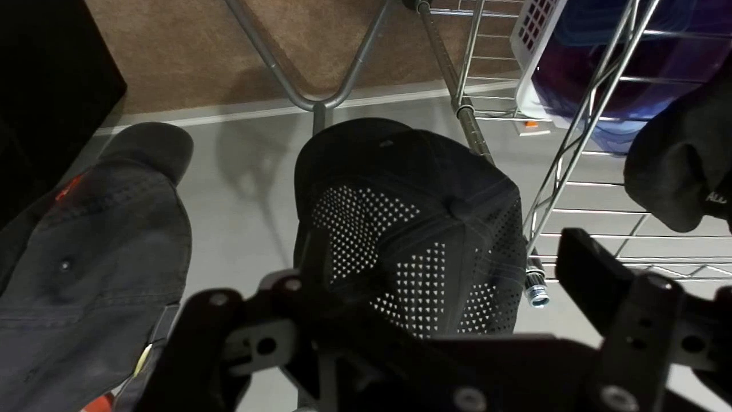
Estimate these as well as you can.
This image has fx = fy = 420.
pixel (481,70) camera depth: 126 centimetres
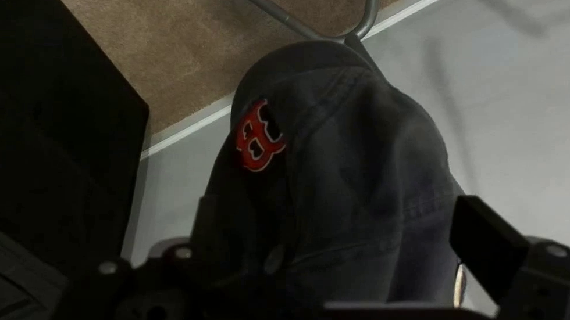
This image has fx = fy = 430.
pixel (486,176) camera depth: 74 centimetres
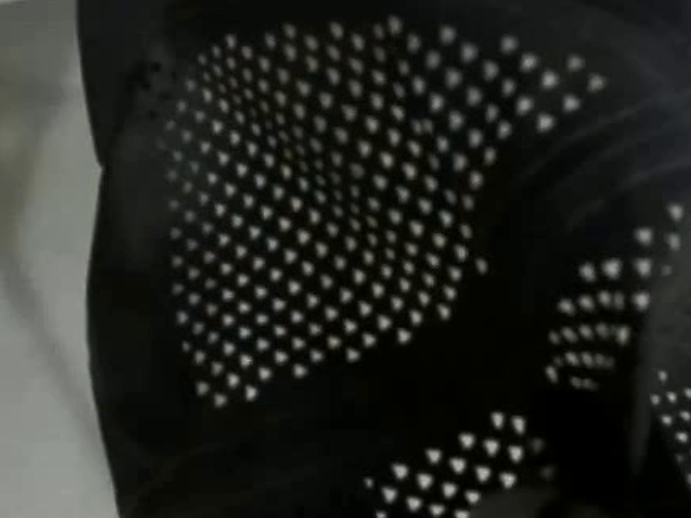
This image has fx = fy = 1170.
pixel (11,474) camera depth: 78 centimetres
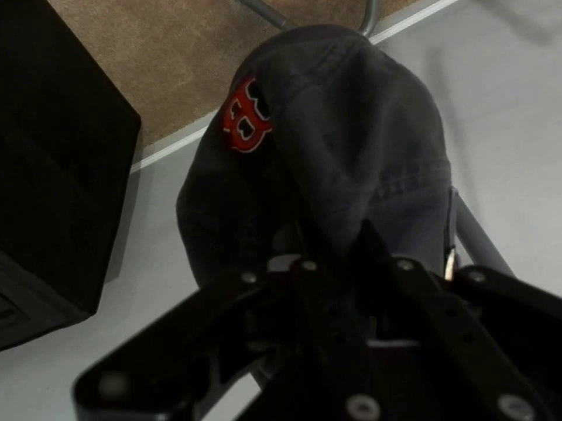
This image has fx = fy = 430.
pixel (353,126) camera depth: 18 centimetres
